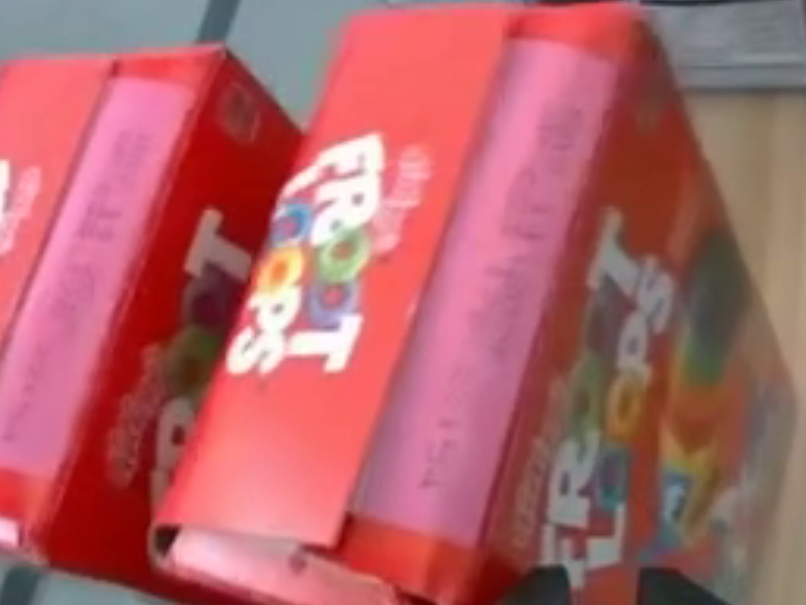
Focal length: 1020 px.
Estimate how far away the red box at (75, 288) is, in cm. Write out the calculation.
Physical size ≈ 6.7 cm
Edges: (6, 551), (137, 54)
Apparent size = sqrt((137 - 6)^2 + (551 - 54)^2) = 514 px
Distance from the camera = focal length * physical size / apparent size = 1020 * 6.7 / 514 = 13.3 cm
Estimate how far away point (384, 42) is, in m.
0.12
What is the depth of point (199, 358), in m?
0.14
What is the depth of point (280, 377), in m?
0.10
